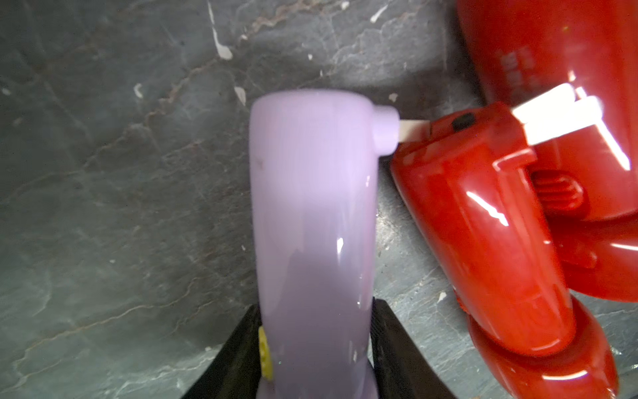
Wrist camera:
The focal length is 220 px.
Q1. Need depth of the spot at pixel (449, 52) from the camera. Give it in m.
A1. about 0.081 meters

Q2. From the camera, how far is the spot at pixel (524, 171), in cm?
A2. about 6.3 centimeters

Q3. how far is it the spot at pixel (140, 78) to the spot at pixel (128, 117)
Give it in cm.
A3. about 1.1 centimeters

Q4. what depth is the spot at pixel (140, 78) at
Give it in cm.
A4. about 6.5 centimeters

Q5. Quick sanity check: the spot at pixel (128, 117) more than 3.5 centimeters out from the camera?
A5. yes

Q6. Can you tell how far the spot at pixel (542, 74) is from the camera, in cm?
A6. about 6.2 centimeters

